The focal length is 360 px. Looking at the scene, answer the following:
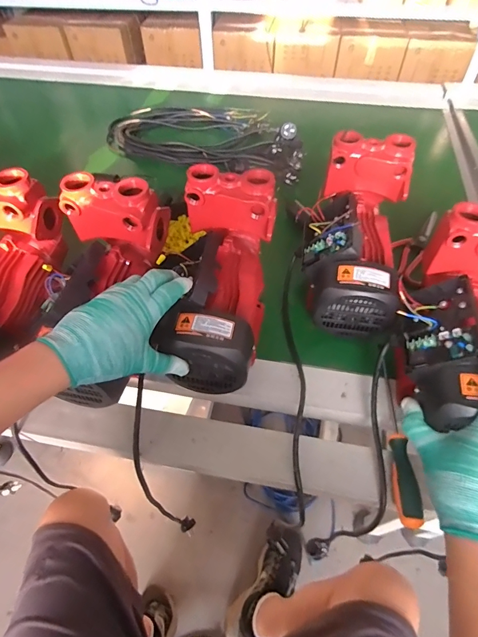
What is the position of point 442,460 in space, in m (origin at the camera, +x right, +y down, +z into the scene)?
(0.206, 0.144, 0.367)

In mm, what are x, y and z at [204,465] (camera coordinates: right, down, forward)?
(-44, 189, 466)

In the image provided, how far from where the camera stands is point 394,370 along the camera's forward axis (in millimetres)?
531

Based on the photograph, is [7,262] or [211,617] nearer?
[7,262]

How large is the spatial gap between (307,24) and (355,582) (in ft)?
9.104

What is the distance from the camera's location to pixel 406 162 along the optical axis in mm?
514

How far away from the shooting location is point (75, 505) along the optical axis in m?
0.615

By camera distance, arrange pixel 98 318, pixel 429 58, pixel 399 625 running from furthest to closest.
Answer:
1. pixel 429 58
2. pixel 399 625
3. pixel 98 318

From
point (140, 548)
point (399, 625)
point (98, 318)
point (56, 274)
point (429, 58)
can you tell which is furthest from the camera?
point (429, 58)

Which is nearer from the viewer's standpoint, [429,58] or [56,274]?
[56,274]

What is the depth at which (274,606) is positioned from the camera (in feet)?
2.602

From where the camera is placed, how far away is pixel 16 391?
32.4 cm

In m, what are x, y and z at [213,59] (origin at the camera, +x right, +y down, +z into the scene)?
(-0.166, -1.694, 2.371)

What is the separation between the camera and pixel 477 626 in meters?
0.303

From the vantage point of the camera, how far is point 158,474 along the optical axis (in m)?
1.126

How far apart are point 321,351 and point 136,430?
311mm

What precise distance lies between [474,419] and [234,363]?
256 mm

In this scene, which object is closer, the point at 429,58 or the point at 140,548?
the point at 140,548

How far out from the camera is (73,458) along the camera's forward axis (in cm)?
117.9

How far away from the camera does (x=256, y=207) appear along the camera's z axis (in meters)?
0.466

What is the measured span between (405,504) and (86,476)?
3.435ft

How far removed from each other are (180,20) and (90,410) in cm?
262.3

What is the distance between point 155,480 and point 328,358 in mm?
786
